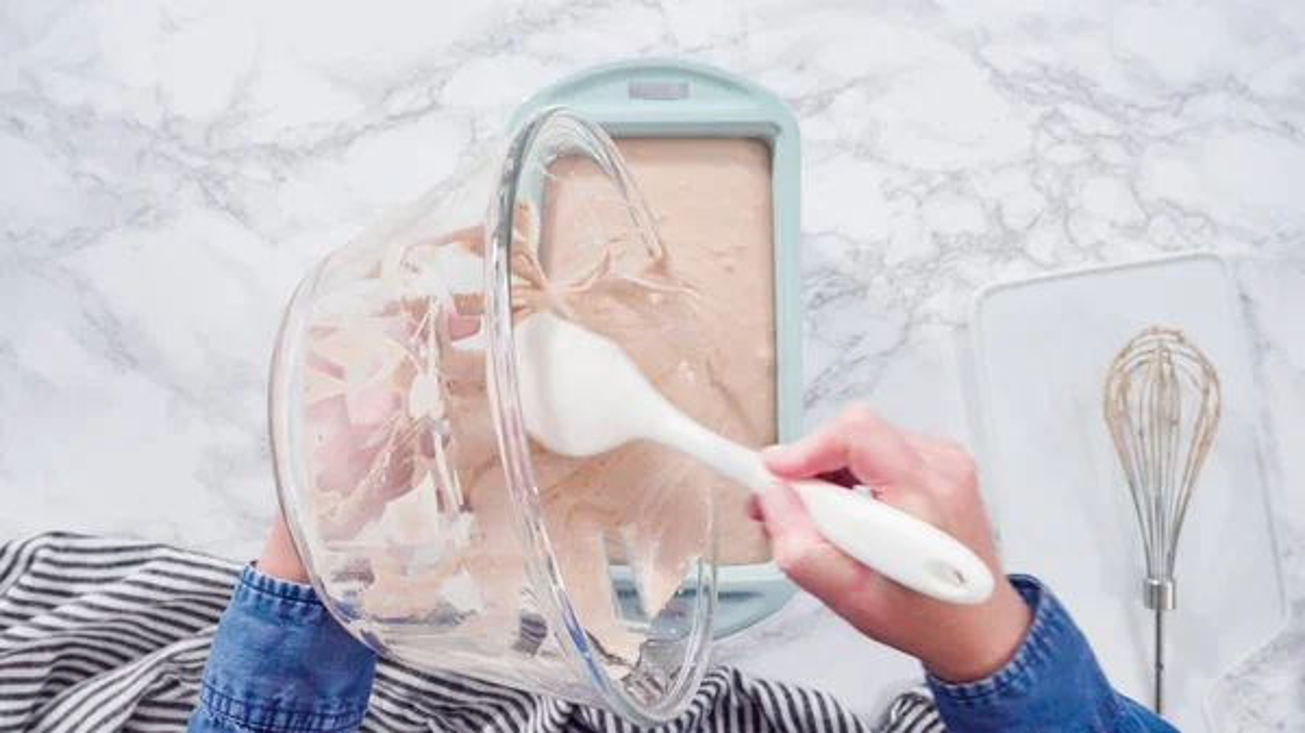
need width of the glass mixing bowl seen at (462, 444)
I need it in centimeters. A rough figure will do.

Close to 21 centimetres.

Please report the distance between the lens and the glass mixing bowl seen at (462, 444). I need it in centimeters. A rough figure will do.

Its depth is about 52 centimetres.

